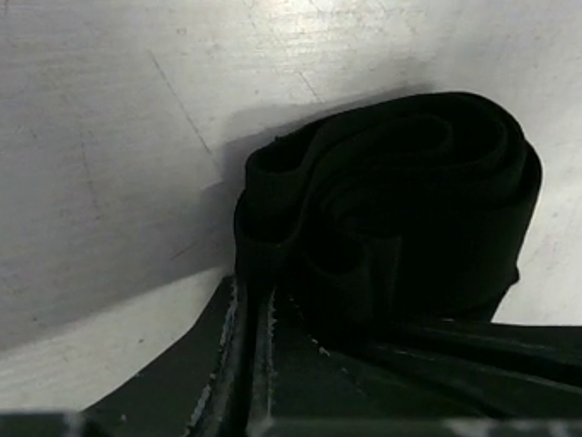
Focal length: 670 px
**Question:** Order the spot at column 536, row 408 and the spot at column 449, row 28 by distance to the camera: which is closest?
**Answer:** Of the two, the spot at column 536, row 408 and the spot at column 449, row 28, the one nearest the camera is the spot at column 536, row 408.

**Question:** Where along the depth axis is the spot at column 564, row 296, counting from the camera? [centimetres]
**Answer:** The distance between the camera and the spot at column 564, row 296 comes out to 30.0 cm.

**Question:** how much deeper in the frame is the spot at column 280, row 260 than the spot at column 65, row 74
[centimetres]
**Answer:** From the camera, the spot at column 280, row 260 is more distant than the spot at column 65, row 74 by 2.8 cm.

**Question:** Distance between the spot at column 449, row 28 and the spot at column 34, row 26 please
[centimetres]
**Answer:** The vector from the spot at column 449, row 28 to the spot at column 34, row 26 has a length of 9.7 cm.

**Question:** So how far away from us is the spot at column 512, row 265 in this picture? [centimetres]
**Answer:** The range from the camera to the spot at column 512, row 265 is 17.7 cm.

